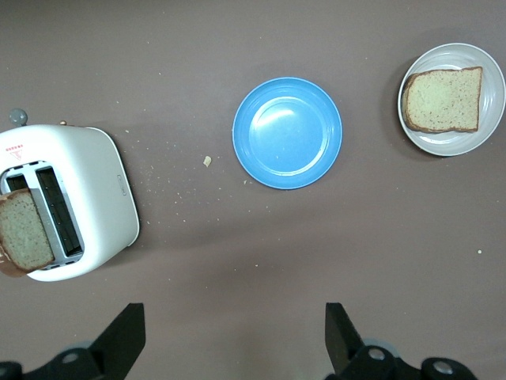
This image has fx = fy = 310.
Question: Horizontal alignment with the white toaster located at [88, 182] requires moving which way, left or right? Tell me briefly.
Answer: Confirmed: left.

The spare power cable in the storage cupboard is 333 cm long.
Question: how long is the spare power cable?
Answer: 333 cm

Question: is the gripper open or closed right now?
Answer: The gripper is open.

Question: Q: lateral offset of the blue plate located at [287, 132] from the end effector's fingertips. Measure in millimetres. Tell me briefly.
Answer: Approximately 68 millimeters to the right.

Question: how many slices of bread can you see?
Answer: Two slices

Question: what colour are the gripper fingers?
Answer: The gripper fingers are black.

